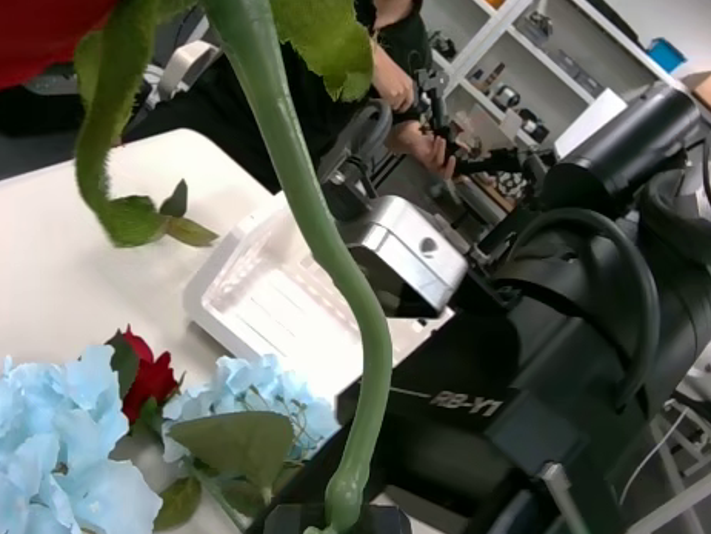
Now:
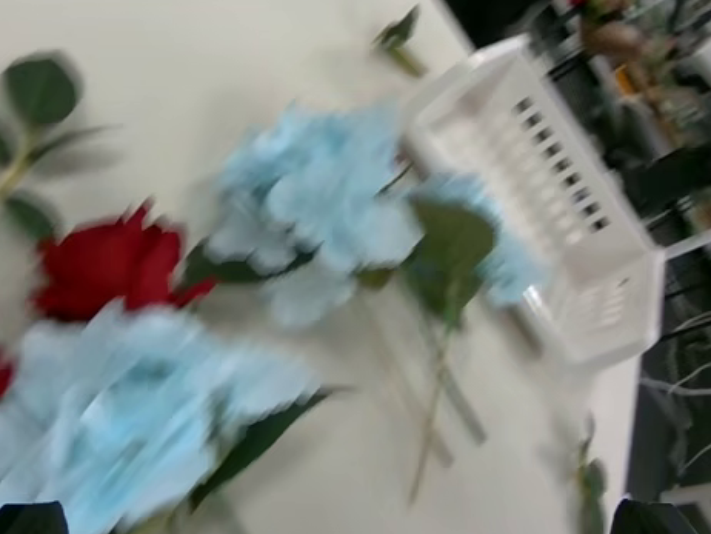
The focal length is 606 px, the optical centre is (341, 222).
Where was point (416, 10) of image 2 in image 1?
[182, 185]
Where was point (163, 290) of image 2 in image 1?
out of view
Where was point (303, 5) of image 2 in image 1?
[54, 213]
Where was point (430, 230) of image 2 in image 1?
[215, 446]
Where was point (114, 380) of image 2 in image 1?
out of view
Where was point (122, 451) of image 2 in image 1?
out of view
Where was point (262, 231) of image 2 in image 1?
out of view
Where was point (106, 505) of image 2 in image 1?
out of view
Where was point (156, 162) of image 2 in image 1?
out of view
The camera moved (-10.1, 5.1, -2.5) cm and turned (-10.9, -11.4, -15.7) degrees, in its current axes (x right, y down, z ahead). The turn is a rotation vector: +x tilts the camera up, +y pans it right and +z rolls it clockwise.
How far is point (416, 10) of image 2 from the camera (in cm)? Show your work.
Same point in image 1: (182, 185)
Lens distortion: small
With the camera's turn undone = (182, 185) rotated by (10.9, 11.4, 15.7) degrees = (333, 44)
Shift in x = 333 - 416 = -83 px
Pixels from centre = 333 - 341 = -8 px
Depth = (focal length * move right - pixels from centre * move ahead) / shift = (606 * (-10.1) - (-8) * (-2.5)) / (-83) = (-6120.6 - 20) / (-83) = -6140.6 / (-83) = 74.0 cm
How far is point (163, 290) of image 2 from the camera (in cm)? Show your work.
Same point in image 1: out of view, so can't triangulate
Estimated depth ~ 31.5 cm
